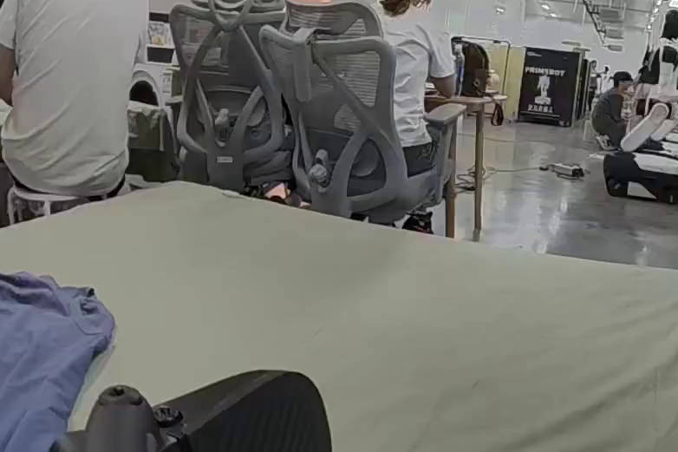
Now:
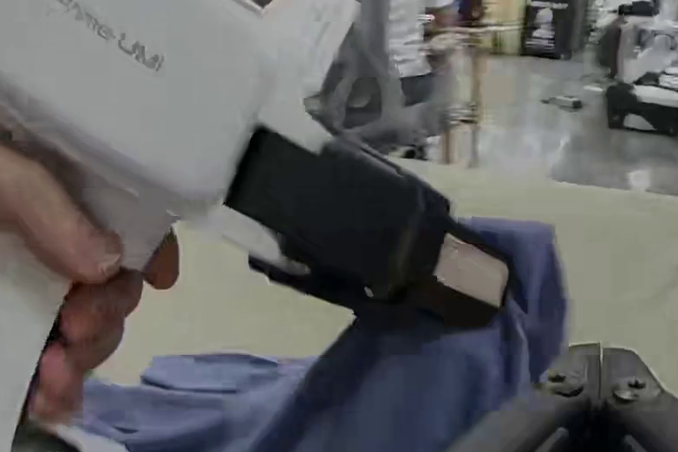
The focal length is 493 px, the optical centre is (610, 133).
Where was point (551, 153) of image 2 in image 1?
[552, 222]
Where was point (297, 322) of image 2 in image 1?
hidden
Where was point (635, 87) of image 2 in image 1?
[635, 154]
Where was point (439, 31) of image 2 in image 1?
[442, 101]
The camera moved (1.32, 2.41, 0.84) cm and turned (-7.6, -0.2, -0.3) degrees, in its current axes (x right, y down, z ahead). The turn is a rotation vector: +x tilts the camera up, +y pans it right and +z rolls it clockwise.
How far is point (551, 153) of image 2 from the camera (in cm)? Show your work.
Match in image 1: (552, 222)
Lens distortion: small
Corrected for the turn = (552, 222) rotated by (7.6, 0.2, 0.3) degrees = (554, 155)
Disparity in x = 554 - 551 = 3 px, too small to triangulate
Estimated depth: about 319.9 cm
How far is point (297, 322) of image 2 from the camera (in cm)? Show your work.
Match in image 1: hidden, so can't triangulate
Estimated depth: about 48.2 cm
